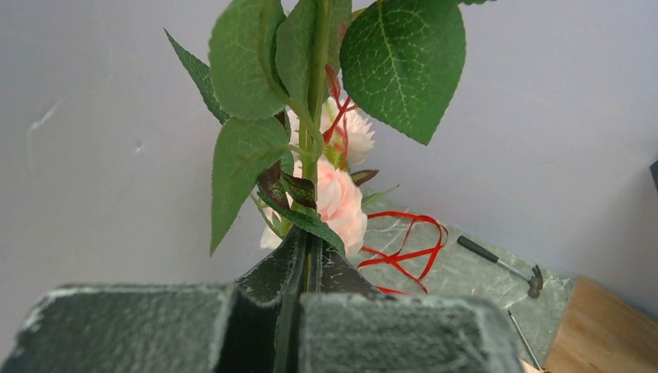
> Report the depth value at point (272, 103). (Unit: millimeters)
94 millimeters
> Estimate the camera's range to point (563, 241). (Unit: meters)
0.603 meters
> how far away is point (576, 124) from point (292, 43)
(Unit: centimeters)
53.0 centimeters
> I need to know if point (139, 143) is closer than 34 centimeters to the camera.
Yes
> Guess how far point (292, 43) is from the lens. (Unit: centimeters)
9.1 centimeters
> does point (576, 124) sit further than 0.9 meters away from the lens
No
